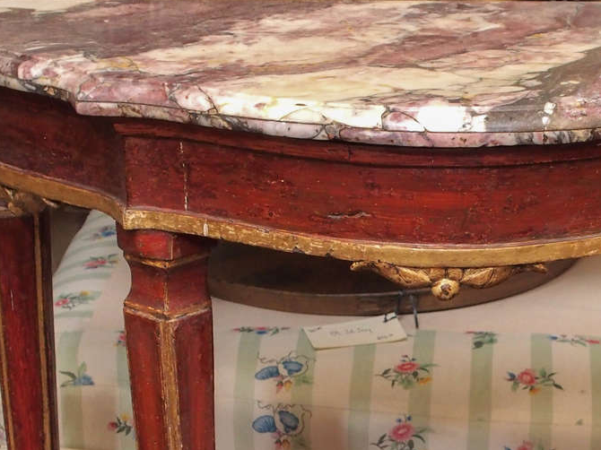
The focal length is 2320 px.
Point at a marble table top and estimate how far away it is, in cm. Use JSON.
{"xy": [451, 61], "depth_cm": 195.3}
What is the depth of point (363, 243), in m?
1.883
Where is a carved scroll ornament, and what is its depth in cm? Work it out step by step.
Location: (445, 277)
Endpoints: (351, 265), (544, 272)
Size in the image = sqrt((544 - 351)^2 + (272 - 265)^2) = 193 px
True size ≈ 15.7 cm
Depth = focal length * true size / size in the image = 2320 * 15.7 / 193 = 188.7 cm
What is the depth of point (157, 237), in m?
1.944
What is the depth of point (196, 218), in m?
1.923
